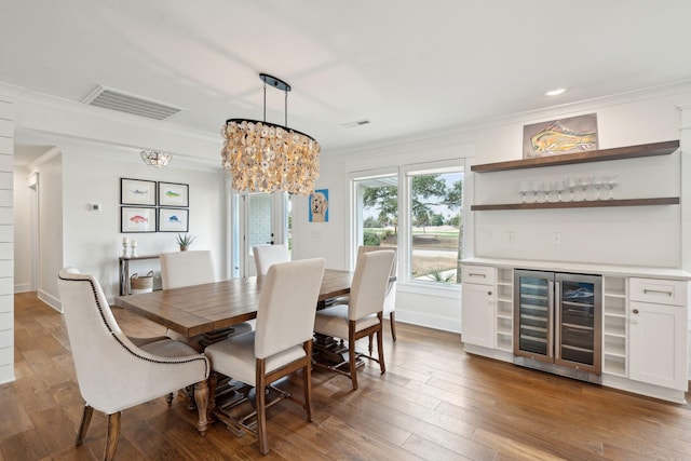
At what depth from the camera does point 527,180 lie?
3.39 meters

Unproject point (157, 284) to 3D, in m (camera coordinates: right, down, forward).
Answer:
(-3.25, 0.93, 5.73)

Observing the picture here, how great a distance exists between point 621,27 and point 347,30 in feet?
5.23

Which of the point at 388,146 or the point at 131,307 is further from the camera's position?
the point at 388,146

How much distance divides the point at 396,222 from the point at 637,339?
2677 mm

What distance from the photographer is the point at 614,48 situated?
2.15 meters

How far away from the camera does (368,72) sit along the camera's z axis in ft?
8.25

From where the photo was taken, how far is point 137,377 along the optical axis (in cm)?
171

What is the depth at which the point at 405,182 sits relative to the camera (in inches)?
171

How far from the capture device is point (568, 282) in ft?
9.21

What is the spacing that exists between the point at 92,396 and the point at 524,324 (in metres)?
3.22

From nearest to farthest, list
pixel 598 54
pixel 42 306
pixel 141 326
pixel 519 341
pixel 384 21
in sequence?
1. pixel 384 21
2. pixel 598 54
3. pixel 519 341
4. pixel 141 326
5. pixel 42 306

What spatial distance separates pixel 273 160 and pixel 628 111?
3.12m

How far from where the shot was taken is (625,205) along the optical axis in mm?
2803

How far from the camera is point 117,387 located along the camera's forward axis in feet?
5.47

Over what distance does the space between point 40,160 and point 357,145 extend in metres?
5.10

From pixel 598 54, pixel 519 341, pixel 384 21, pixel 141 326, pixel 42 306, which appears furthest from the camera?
pixel 42 306

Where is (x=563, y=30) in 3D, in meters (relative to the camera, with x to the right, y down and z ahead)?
(1.29, -1.18, 1.97)

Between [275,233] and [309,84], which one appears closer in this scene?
[309,84]

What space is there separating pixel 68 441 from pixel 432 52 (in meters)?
3.29

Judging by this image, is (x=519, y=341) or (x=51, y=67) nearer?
(x=51, y=67)

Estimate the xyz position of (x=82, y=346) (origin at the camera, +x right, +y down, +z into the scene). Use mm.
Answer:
(-1310, 576, 1656)

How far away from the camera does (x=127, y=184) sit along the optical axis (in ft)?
17.5
